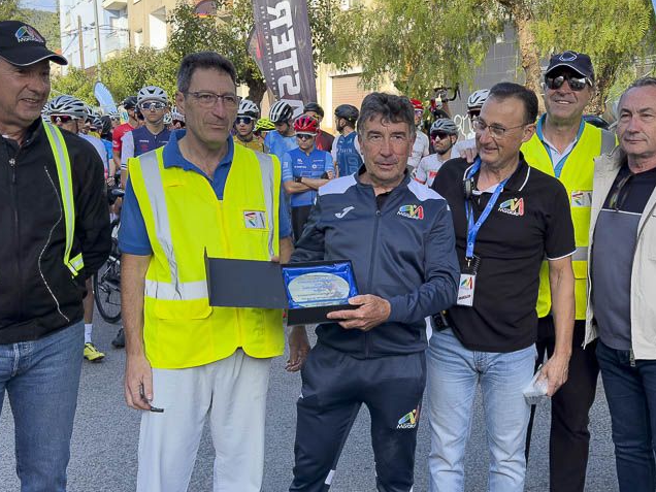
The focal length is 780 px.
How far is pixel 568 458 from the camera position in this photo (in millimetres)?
3610

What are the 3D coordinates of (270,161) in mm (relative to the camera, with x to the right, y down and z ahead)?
(-232, -351, 3282)

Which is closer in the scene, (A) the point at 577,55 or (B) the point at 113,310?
(A) the point at 577,55

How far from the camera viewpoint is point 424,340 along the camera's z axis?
10.2 ft

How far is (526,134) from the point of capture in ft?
10.4

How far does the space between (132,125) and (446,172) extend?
38.7 ft

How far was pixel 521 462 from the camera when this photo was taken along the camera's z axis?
133 inches

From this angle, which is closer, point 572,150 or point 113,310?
point 572,150

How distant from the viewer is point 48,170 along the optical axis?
294 centimetres

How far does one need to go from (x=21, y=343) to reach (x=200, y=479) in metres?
1.91

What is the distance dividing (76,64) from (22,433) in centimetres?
6173

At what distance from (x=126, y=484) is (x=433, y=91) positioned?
1050 cm

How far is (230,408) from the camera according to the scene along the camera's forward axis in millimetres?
3219

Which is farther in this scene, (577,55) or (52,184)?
(577,55)

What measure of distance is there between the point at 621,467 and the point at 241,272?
1972 millimetres

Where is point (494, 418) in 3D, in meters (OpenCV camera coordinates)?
(0.74, 0.76, 3.35)

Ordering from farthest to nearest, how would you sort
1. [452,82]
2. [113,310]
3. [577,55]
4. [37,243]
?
[452,82] → [113,310] → [577,55] → [37,243]

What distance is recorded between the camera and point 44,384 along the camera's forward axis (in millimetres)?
3002

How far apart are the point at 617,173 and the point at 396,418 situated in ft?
4.77

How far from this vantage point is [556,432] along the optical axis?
364cm

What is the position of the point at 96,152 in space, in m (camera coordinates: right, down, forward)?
(-0.89, -0.36, 3.14)

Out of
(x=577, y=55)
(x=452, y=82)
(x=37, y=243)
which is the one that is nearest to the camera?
(x=37, y=243)

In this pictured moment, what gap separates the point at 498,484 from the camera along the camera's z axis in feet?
11.2
